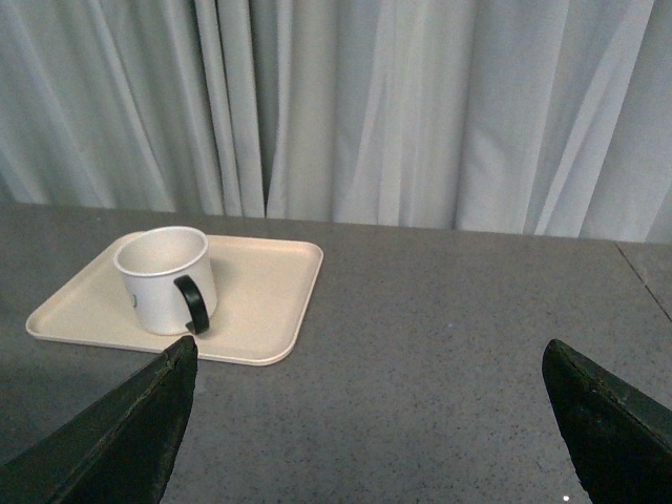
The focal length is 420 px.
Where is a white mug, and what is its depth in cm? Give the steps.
Position in the image: (185, 307)
Opposite edges: (157, 229), (174, 334)
Span in pixels = √((174 - 157)² + (334 - 229)²) = 106 px
True span ≈ 11.4 cm
Distance = focal length × true span / span in pixels = 420 × 11.4 / 106 = 45.2 cm
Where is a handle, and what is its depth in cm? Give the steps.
Position in the image: (200, 324)
Opposite edges: (184, 275), (200, 333)
Span in pixels = √((200 - 184)² + (333 - 275)²) = 60 px
True span ≈ 6.0 cm
Distance = focal length × true span / span in pixels = 420 × 6.0 / 60 = 42.0 cm
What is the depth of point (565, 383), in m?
0.090
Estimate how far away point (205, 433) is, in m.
0.344
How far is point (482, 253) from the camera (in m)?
0.566
